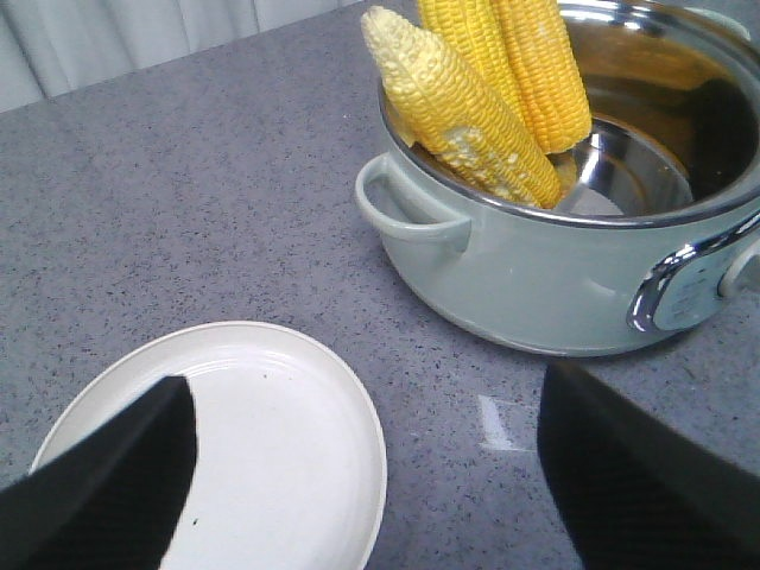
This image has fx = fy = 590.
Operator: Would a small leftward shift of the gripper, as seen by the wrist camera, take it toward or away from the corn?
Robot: away from
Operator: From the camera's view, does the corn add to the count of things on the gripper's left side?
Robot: no
